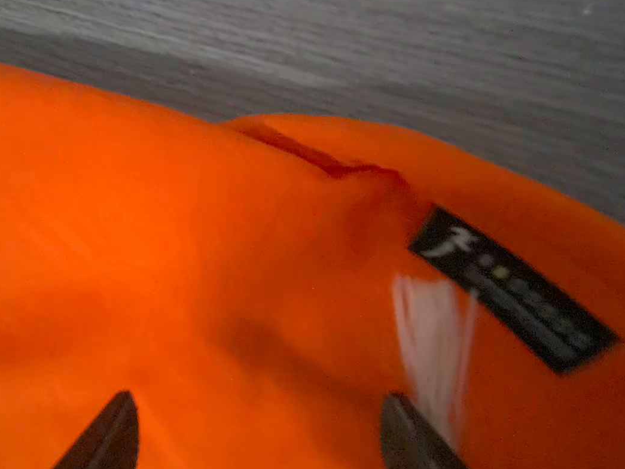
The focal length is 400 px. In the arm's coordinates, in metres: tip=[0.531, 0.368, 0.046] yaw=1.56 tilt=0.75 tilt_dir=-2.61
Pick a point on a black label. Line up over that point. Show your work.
Black label: pixel (511, 288)
Where the gripper would land: (280, 390)
Gap right in the picture ≈ 0.056 m
Gap up in the picture ≈ 0.027 m
Picture right, in the arm's axes = (cos(yaw), sin(yaw)) = (cos(1.56), sin(1.56)) = (0.011, 1.000)
Picture up, in the arm's axes = (-sin(yaw), cos(yaw)) = (-1.000, 0.011)
Move = gap right · picture right + gap up · picture up = 0.056 · (0.011, 1.000) + 0.027 · (-1.000, 0.011) = (-0.026, 0.056) m
New position = tip + move = (0.531, 0.368) + (-0.026, 0.056) = (0.505, 0.424) m
Length of the move = √((-0.026)² + 0.056²) = 0.062 m
Lined up before the move (within 0.02 m)? 0.062 ≥ 0.02, so no
